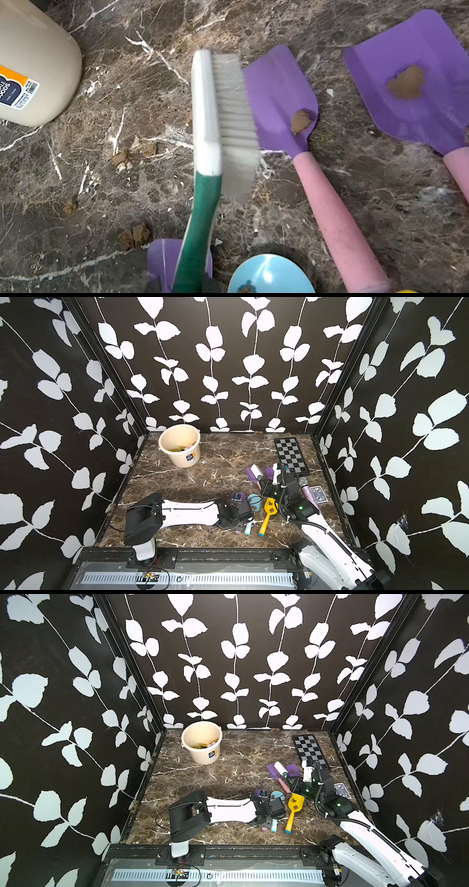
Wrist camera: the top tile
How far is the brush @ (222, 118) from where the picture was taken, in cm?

13.3 centimeters

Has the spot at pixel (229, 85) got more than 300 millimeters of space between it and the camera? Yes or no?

no

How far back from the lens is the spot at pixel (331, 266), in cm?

24.6 centimeters

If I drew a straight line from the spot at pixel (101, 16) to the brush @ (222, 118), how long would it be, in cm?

47.3 centimeters

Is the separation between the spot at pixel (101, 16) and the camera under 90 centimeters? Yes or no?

yes

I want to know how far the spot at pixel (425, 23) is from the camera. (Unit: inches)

9.7 inches

